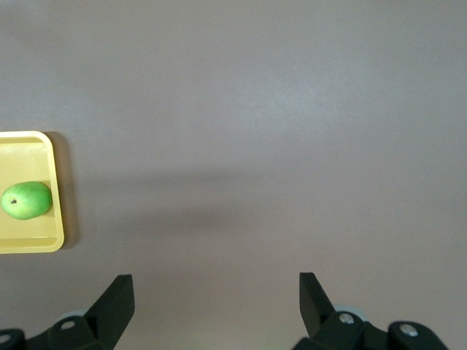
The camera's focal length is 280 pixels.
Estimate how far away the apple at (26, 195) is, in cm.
55.3
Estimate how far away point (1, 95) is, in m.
0.596
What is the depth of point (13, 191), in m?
0.545
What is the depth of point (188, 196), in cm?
61.1
